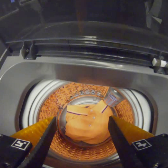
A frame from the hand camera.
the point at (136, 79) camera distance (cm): 15.5
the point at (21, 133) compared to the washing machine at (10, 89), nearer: point at (21, 133)
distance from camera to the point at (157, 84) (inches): 5.7
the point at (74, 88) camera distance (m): 0.216
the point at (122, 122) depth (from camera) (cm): 12.7
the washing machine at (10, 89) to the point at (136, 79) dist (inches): 9.2
